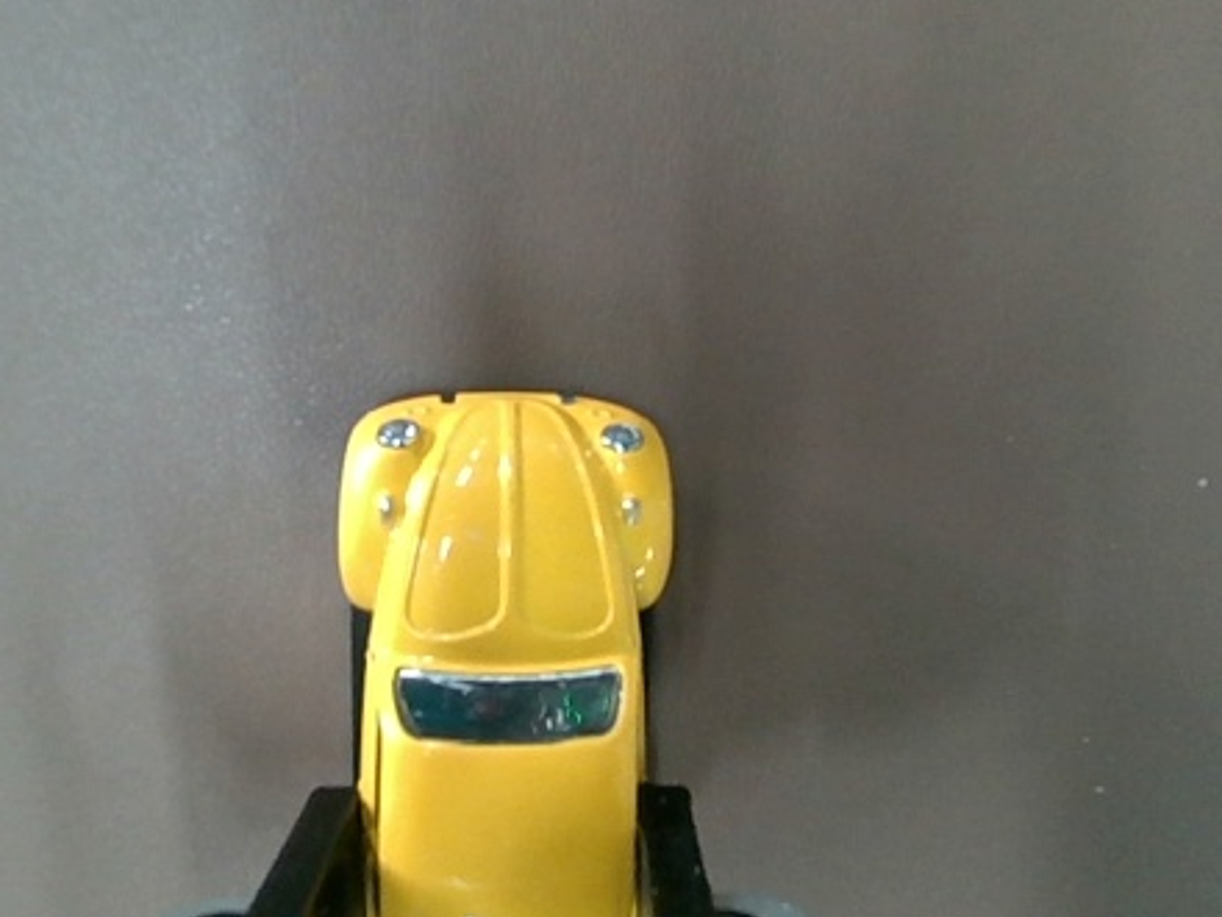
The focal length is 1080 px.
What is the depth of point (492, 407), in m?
0.147
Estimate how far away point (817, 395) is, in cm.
16.7
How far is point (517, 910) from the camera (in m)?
0.138
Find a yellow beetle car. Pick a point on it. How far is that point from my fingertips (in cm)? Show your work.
Where the fingertips would meet: at (496, 844), depth ≈ 16.4 cm
Yellow beetle car: at (504, 515), depth ≈ 14.1 cm
Forward = object depth - fingertip depth = 14.1 - 16.4 = -2.3 cm
Right of the fingertips ≈ 0.3 cm
Down from the fingertips ≈ -5.2 cm
Distance = √(forward² + right² + down²) = √((-2.3)² + 0.3² + (-5.2)²) = 5.7 cm
